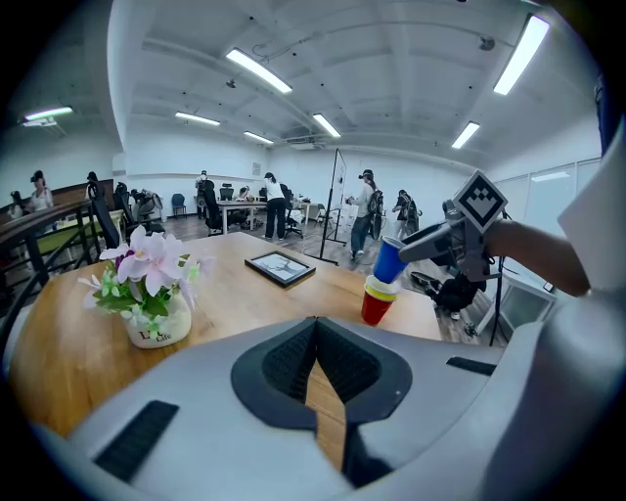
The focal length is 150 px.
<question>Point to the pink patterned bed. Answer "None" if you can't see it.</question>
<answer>None</answer>
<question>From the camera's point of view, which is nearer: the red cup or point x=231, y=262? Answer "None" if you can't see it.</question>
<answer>I'd say the red cup.</answer>
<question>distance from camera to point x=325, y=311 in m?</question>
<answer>The depth is 0.3 m.</answer>
